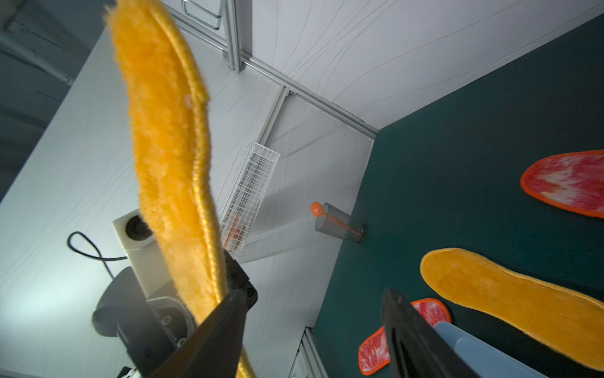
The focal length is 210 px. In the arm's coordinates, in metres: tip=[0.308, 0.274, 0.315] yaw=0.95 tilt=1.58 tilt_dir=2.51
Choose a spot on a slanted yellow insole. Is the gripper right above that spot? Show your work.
Slanted yellow insole: at (552, 312)
Where the gripper would land: below the image
Gap right in the image ≈ 0.019 m
Gap up in the image ≈ 0.087 m
Image right, in the arm's axes = (cos(yaw), sin(yaw)) = (cos(0.95), sin(0.95)) = (0.582, 0.813)
Image up, in the arm's axes = (-sin(yaw), cos(yaw)) = (-0.813, 0.582)
Move = gap right × image right + gap up × image up = 0.019 × (0.582, 0.813) + 0.087 × (-0.813, 0.582) = (-0.060, 0.066) m
Target = tip + move = (0.308, 0.274) + (-0.060, 0.066) = (0.248, 0.340) m
Length of the move = √((-0.060)² + 0.066²) = 0.089 m
Lined up (within 0.02 m)? 0.089 ≥ 0.02, so no
